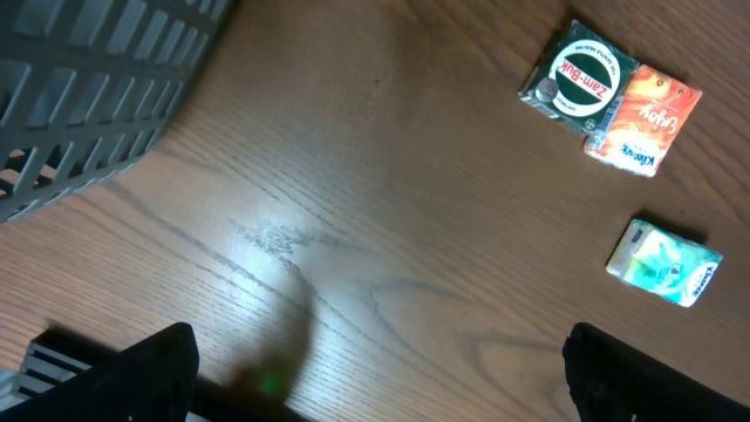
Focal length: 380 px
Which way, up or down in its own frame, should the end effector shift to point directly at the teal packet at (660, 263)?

Move the gripper down.

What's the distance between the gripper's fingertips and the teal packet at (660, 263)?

Looks like 0.327 meters.

